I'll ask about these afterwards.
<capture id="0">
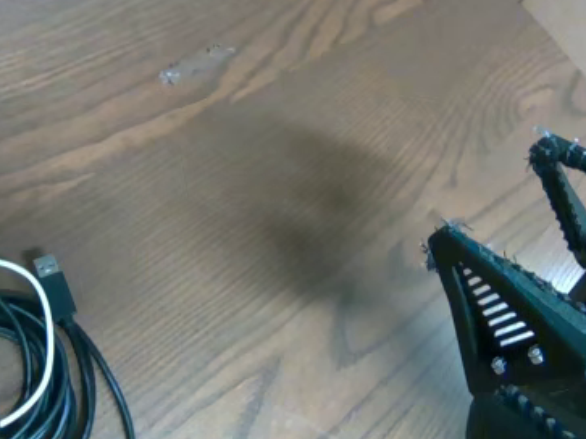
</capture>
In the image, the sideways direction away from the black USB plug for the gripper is right.
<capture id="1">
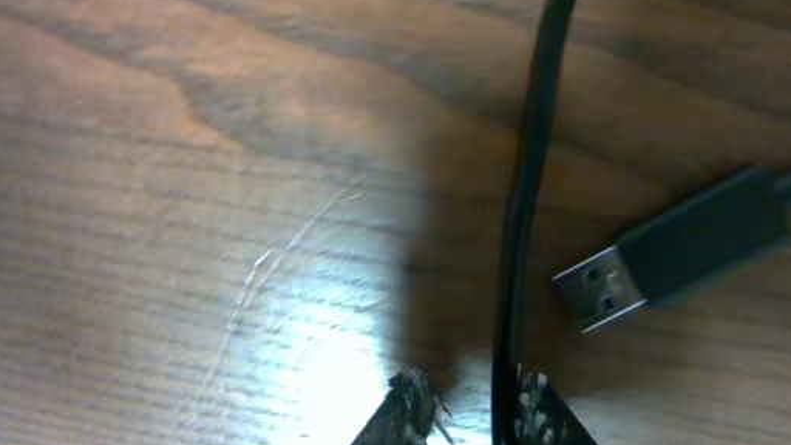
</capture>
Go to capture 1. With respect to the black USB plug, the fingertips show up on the left side of the frame.
